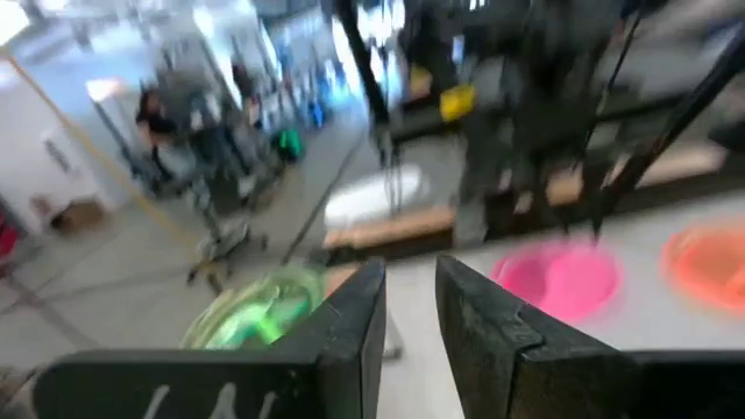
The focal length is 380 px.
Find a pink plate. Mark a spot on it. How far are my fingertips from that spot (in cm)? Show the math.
Where the fingertips would meet: pixel (410, 278), depth ≈ 11.0 cm
Pink plate: pixel (560, 274), depth ≈ 51.3 cm
Forward = object depth - fingertip depth = 51.3 - 11.0 = 40.3 cm
Right of the fingertips ≈ 24.3 cm
Down from the fingertips ≈ 6.5 cm
Distance = √(forward² + right² + down²) = √(40.3² + 24.3² + 6.5²) = 47.5 cm
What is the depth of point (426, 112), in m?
0.99
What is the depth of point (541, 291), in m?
0.50
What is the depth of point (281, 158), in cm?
468.4
